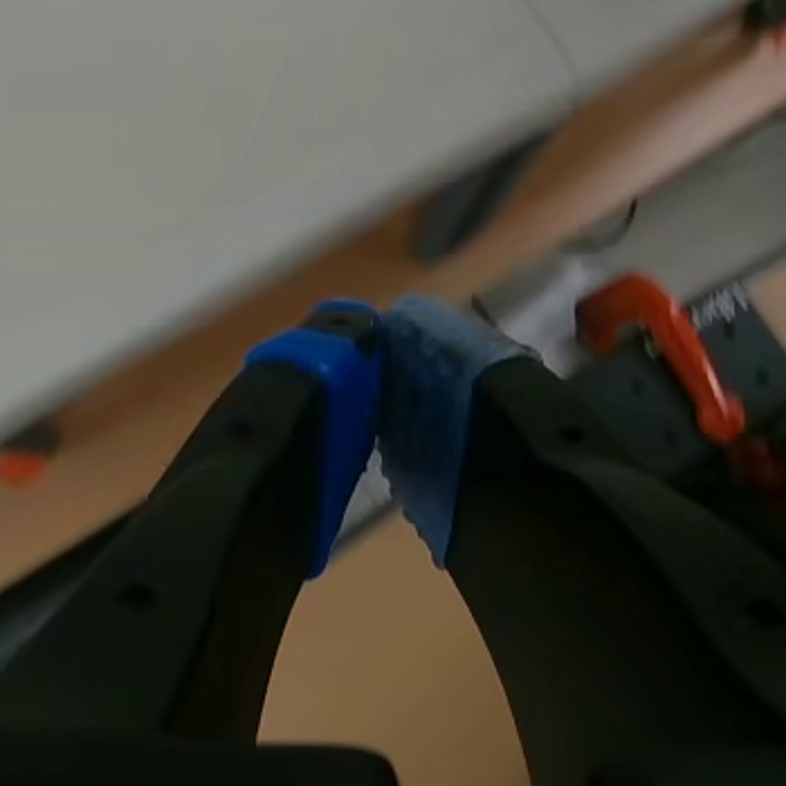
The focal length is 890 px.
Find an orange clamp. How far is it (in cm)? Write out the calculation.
Position in the image: (686, 351)
Edges: (598, 290), (741, 432)
Apparent size = sqrt((741 - 598)^2 + (432 - 290)^2) = 202 px
Real size: about 10.5 cm
Distance = focal length * real size / apparent size = 890 * 10.5 / 202 = 46.3 cm
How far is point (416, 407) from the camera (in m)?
0.118
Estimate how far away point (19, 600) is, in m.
0.610
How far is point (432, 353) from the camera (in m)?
0.114
